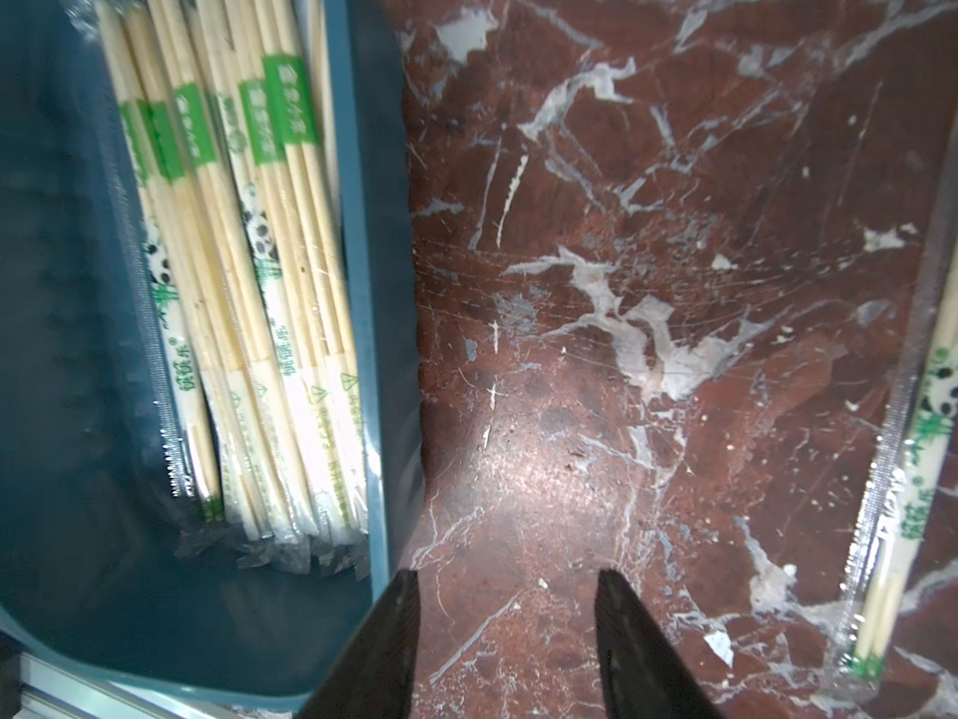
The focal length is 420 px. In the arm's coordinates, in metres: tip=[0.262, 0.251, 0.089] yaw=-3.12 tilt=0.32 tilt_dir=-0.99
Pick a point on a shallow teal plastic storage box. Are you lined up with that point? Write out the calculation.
Shallow teal plastic storage box: pixel (37, 418)
Spot straight below the gripper: (543, 438)
Gap right in the image ≈ -0.199 m
Gap up in the image ≈ 0.007 m
Image right, in the arm's axes = (cos(yaw), sin(yaw)) = (cos(-3.12), sin(-3.12)) = (-1.000, -0.022)
Image up, in the arm's axes = (-sin(yaw), cos(yaw)) = (0.022, -1.000)
Move = gap right × image right + gap up × image up = -0.199 × (-1.000, -0.022) + 0.007 × (0.022, -1.000) = (0.199, -0.003) m
Goal = tip + move = (0.262, 0.251) + (0.199, -0.003) = (0.461, 0.248) m
Length of the move = √(0.199² + (-0.003)²) = 0.199 m
Lined up (within 0.02 m)? 0.199 ≥ 0.02, so no
